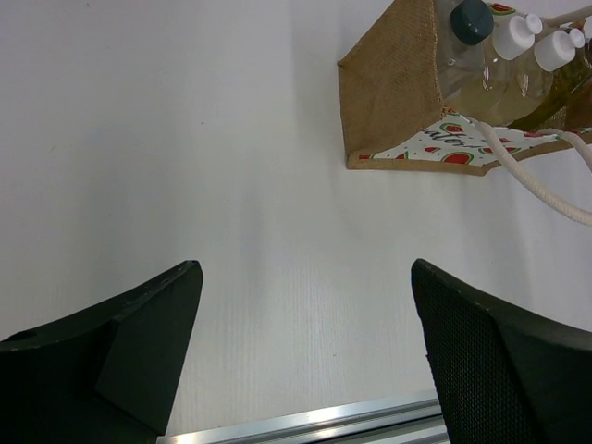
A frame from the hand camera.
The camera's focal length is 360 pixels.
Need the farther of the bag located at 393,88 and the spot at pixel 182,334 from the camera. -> The bag located at 393,88.
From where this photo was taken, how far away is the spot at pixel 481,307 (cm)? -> Around 9.3 centimeters.
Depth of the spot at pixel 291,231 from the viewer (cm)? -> Around 39.4 centimeters.
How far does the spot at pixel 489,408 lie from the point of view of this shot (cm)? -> Around 8.5 centimeters.
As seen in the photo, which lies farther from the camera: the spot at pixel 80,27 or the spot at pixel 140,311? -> The spot at pixel 80,27.
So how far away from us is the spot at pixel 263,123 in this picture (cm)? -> Around 40.2 centimeters.
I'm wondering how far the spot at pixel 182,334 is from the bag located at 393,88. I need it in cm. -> Around 30.8 centimeters.
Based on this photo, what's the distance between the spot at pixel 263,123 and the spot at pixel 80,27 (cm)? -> Around 19.8 centimeters.
